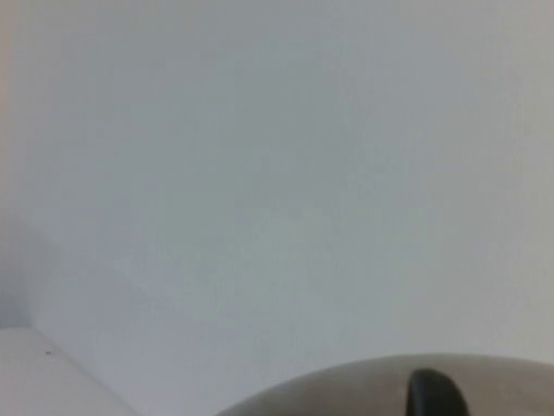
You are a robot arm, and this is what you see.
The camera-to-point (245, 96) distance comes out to 69.6 cm.
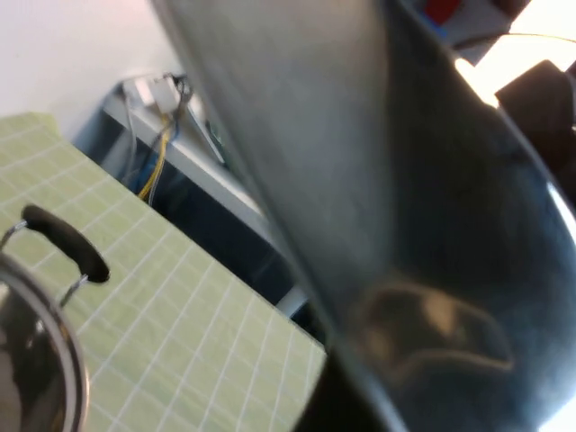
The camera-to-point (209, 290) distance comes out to 79.6 cm.
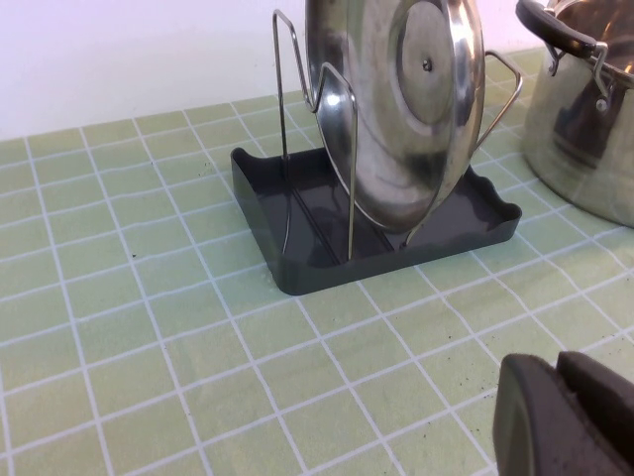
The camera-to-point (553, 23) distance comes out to 42.7 cm.
